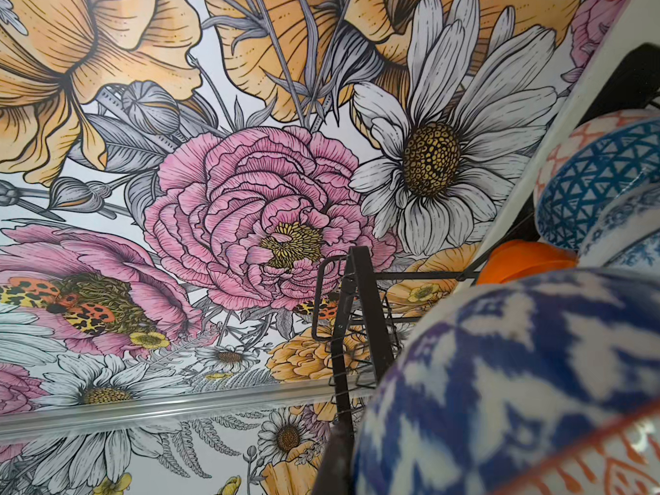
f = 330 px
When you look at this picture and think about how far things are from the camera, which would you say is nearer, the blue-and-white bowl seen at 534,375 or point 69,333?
The blue-and-white bowl seen at 534,375.
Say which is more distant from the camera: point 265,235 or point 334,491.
Point 265,235.
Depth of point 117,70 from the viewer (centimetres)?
31.6cm.
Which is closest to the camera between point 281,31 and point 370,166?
Point 281,31.
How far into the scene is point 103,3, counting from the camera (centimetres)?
28.2cm.
